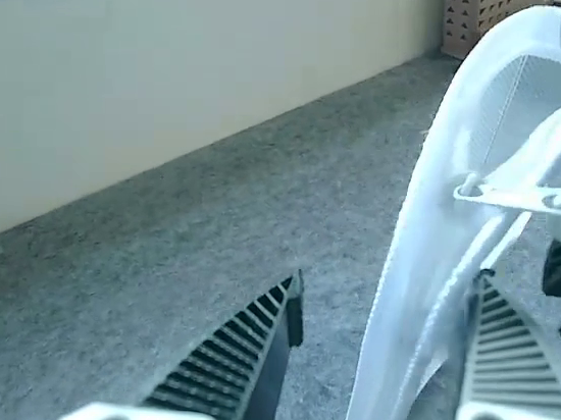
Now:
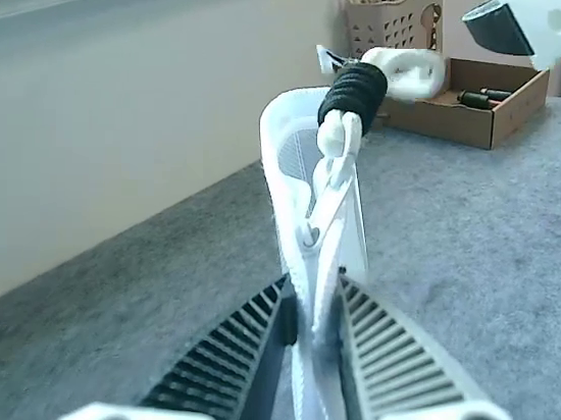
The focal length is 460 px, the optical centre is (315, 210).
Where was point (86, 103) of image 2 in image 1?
[160, 17]
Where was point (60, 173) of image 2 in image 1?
[132, 88]
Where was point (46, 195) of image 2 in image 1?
[117, 109]
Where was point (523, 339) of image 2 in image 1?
out of view
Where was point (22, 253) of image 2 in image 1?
[92, 164]
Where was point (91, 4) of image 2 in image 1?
out of view
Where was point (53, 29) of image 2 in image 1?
out of view
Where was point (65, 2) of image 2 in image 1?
out of view
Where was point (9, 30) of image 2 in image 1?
out of view
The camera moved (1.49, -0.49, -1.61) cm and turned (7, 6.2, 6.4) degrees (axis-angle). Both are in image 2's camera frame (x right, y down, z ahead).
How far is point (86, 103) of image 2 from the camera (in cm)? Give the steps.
Same point in image 1: (160, 17)
Lens distortion: small
Corrected for the turn = (160, 17) rotated by (-7, -6.2, -6.4) degrees = (92, 94)
Parallax in y = 94 - 103 = -9 px, too small to triangulate
Estimated depth ≈ 50.2 cm
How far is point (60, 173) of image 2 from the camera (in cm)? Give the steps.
Same point in image 1: (132, 88)
Lens distortion: small
Corrected for the turn = (132, 88) rotated by (-7, -6.2, -6.4) degrees = (67, 166)
Parallax in x = 67 - 60 = 7 px, too small to triangulate
Estimated depth ≈ 50.0 cm
